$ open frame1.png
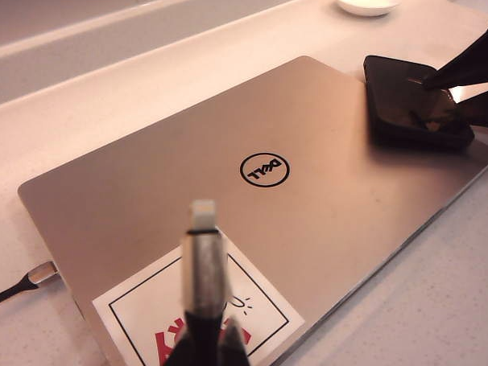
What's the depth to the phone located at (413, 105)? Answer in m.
0.328
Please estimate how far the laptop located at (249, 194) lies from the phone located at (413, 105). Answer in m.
0.174
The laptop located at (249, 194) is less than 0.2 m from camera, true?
no
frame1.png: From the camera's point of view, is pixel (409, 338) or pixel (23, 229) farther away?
pixel (23, 229)
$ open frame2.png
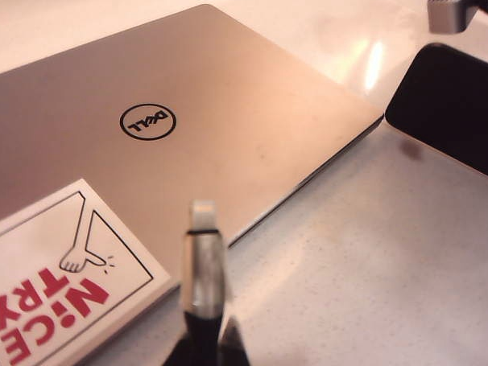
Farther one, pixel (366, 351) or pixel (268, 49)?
pixel (268, 49)
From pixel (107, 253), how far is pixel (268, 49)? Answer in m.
0.247
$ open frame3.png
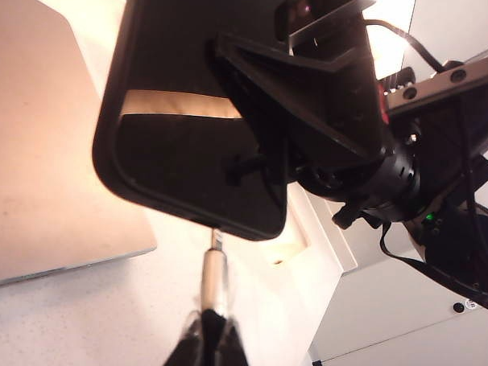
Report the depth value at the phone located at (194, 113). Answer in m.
0.127
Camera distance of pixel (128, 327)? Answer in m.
0.258
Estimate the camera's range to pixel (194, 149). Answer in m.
0.123
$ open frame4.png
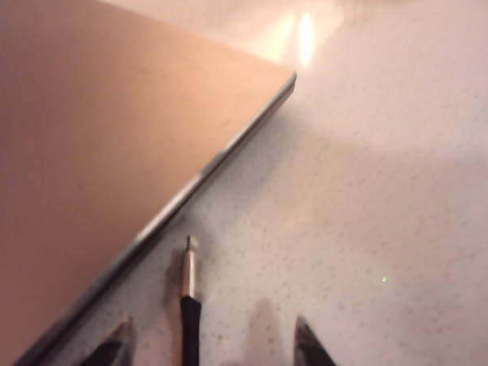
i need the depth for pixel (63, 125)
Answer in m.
0.164
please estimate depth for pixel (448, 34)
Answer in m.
0.277
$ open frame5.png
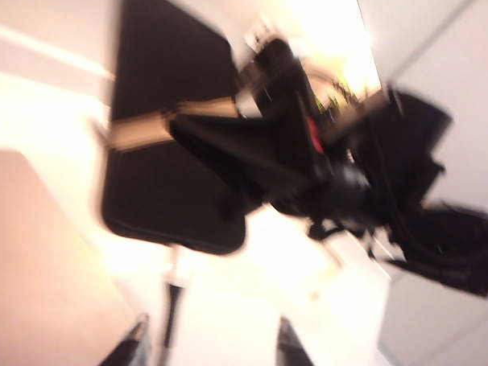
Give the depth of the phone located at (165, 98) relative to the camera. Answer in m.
0.200
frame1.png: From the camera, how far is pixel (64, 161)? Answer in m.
0.341
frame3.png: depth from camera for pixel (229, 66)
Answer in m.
0.141
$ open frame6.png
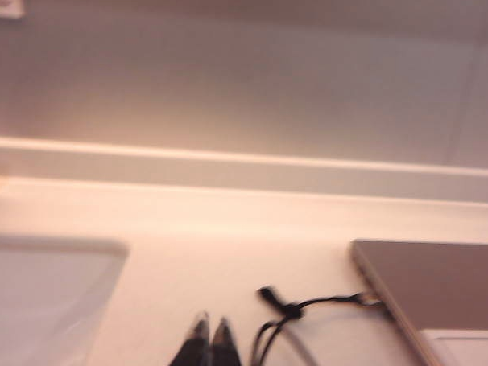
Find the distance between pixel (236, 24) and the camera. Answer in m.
0.469
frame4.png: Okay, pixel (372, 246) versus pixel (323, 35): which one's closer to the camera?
pixel (372, 246)
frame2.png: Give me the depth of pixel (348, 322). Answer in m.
0.220
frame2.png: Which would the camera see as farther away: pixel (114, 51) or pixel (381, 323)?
pixel (114, 51)
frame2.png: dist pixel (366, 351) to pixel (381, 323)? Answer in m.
0.021
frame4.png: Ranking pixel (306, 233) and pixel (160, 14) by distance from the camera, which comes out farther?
pixel (160, 14)
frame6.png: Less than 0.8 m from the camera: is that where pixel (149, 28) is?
yes
